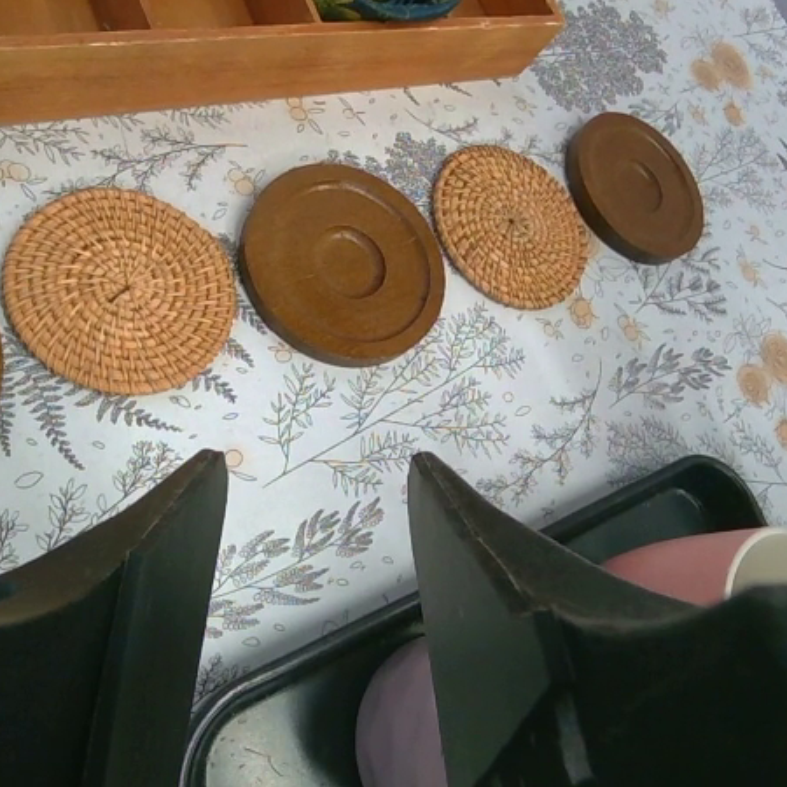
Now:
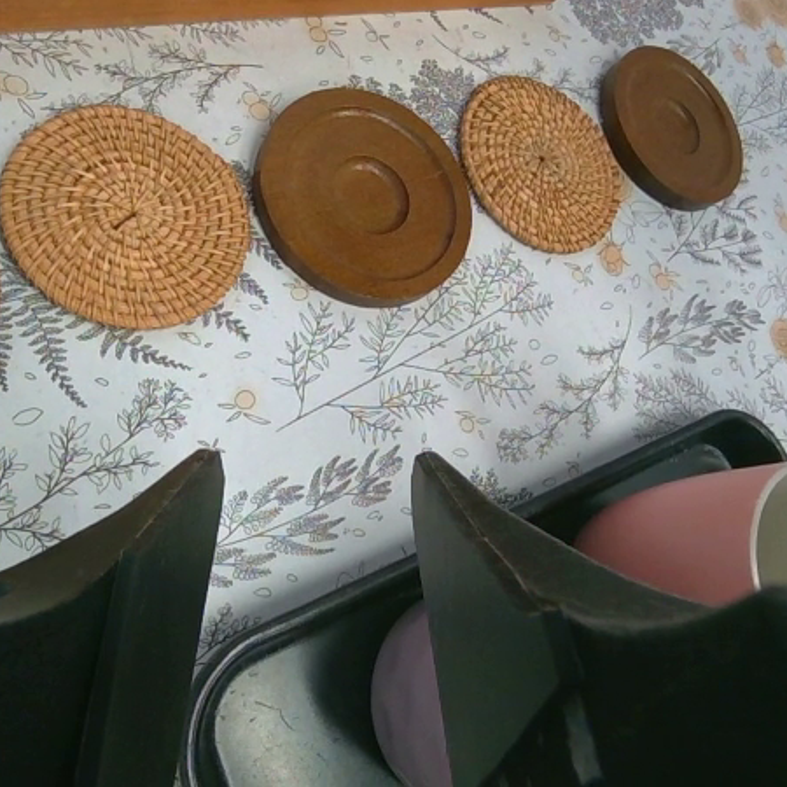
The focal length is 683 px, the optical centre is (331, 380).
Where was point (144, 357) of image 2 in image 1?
[137, 421]
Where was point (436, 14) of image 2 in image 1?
[408, 90]
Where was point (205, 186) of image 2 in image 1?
[194, 259]
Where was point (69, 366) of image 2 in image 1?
[67, 431]
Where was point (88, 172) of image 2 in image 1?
[85, 250]
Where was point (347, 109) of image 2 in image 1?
[326, 182]
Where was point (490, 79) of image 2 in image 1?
[461, 149]
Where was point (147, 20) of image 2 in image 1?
[140, 107]
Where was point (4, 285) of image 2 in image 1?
[7, 358]
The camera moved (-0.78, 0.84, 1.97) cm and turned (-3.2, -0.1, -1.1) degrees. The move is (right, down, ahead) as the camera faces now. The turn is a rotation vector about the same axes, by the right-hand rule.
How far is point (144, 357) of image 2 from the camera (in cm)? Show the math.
Same point in image 1: (137, 421)
Lens distortion: small
Without the rotation = (137, 421) rotated by (3.2, 0.1, 1.1) degrees = (138, 379)
Parallax in y = 379 - 357 = 22 px
Pixels from centre = 379 - 380 = -1 px
Depth = (focal length * move down - pixels from centre * move ahead) / parallax = (683 * 0.84 - (-1) * 1.97) / 22 = (573.72 - (-1.97)) / 22 = 575.69 / 22 = 26.2 cm
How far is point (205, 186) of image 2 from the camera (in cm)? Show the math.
Same point in image 1: (194, 259)
Lens distortion: small
Without the rotation = (194, 259) rotated by (3.2, 0.1, 1.1) degrees = (196, 217)
Parallax in y = 217 - 186 = 31 px
Pixels from centre = 217 - 380 = -163 px
Depth = (focal length * move down - pixels from centre * move ahead) / parallax = (683 * 0.84 - (-163) * 1.97) / 31 = (573.72 - (-321.11)) / 31 = 894.83 / 31 = 28.9 cm
